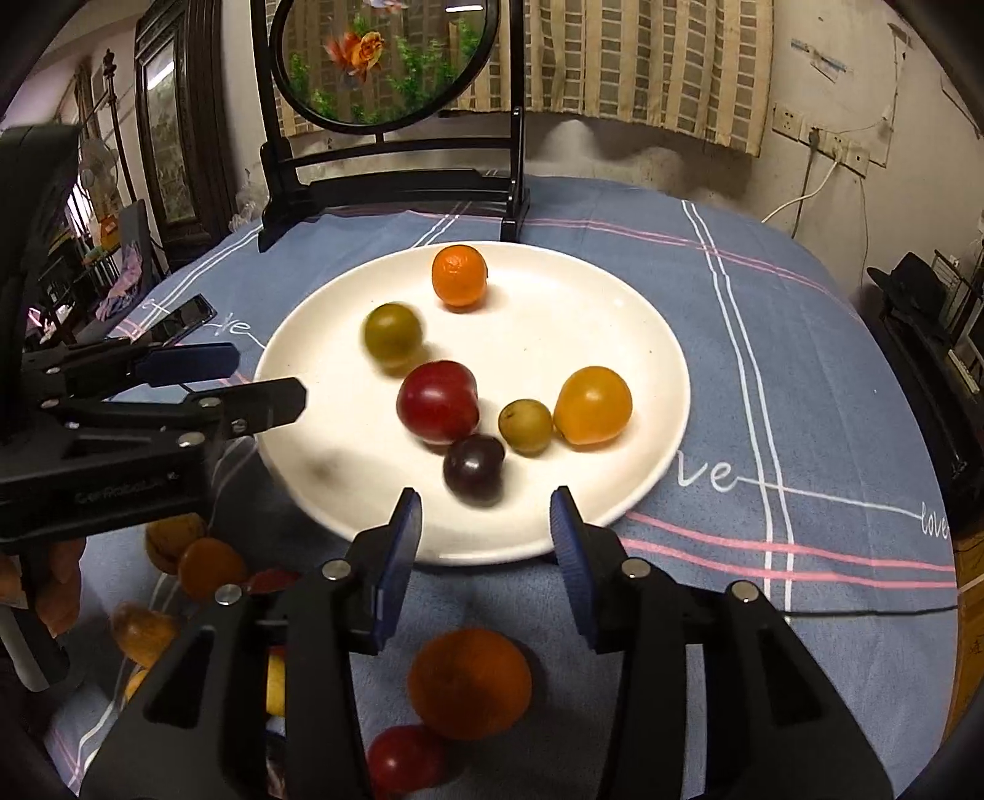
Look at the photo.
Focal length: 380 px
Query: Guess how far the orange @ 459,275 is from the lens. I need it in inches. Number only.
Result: 9.9
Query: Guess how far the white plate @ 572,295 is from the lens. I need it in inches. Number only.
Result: 10.6
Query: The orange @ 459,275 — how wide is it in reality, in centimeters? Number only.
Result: 4.0
